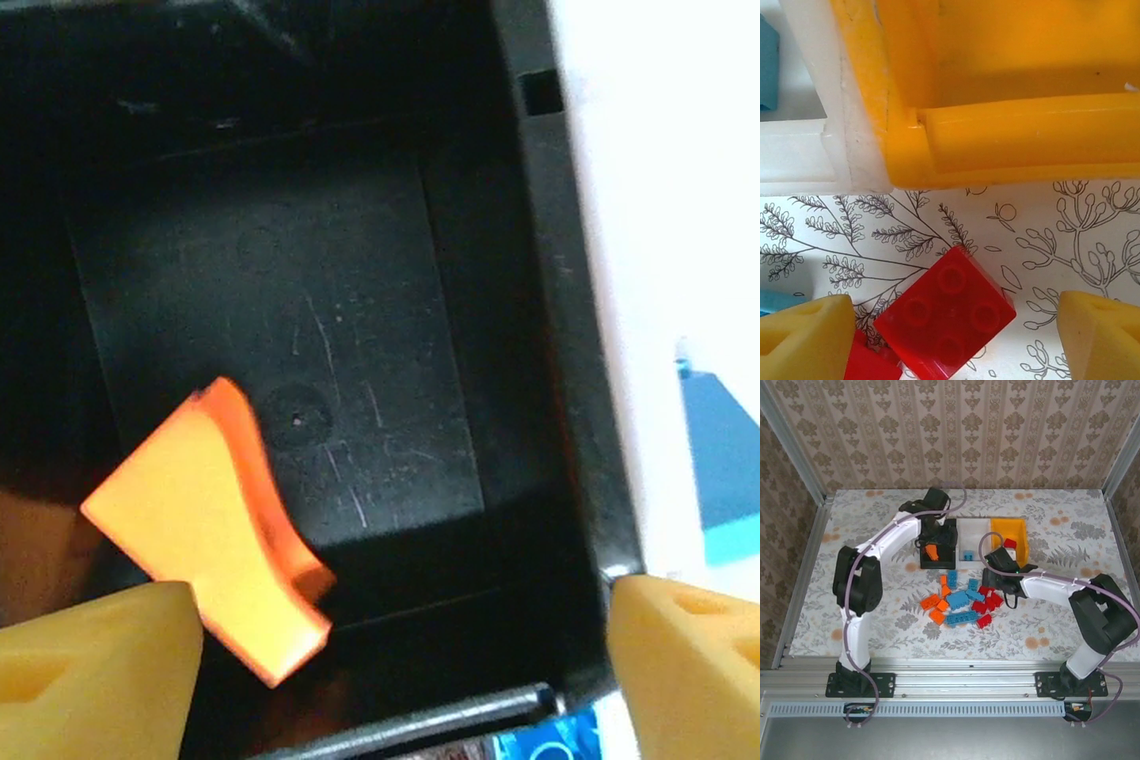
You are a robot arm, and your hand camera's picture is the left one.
From the fingertips, the nearer of the small orange plastic brick at (206, 546) and the black rectangular plastic bin at (358, 317) is the small orange plastic brick.
